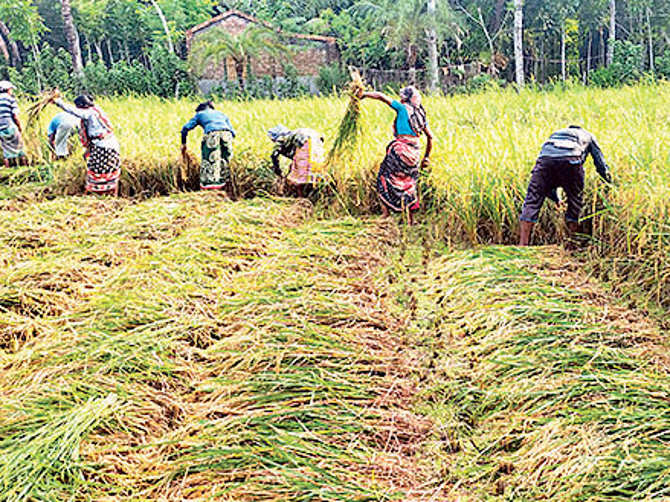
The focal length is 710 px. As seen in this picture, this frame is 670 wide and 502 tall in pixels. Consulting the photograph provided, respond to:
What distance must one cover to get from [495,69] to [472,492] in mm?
15756

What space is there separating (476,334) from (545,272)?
0.89m

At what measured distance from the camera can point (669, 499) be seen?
195cm

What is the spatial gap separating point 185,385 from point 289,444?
2.41 feet

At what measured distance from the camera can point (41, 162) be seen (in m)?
7.62

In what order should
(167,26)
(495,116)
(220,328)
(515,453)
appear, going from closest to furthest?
(515,453) < (220,328) < (495,116) < (167,26)

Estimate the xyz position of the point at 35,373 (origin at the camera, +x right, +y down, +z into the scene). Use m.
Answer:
(-1.24, 0.51, 3.01)

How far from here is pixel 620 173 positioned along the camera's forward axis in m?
4.60

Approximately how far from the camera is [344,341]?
10.4ft

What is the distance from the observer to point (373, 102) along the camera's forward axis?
912 cm

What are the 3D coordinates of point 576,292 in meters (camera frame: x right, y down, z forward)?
(1.21, 0.21, 3.50)

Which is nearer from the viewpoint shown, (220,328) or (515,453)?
(515,453)

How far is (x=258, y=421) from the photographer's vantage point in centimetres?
252

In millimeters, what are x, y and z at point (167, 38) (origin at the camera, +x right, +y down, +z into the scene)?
(-2937, -3721, 12580)

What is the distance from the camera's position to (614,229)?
4.20 m

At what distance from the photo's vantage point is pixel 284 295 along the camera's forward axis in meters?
3.62

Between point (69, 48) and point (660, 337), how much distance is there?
11369mm

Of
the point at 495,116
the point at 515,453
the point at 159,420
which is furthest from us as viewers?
the point at 495,116

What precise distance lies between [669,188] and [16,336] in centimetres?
347

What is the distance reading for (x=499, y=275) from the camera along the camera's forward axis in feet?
12.4

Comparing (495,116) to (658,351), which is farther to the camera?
(495,116)

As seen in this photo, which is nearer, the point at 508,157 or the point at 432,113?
the point at 508,157

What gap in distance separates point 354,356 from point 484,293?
3.00ft
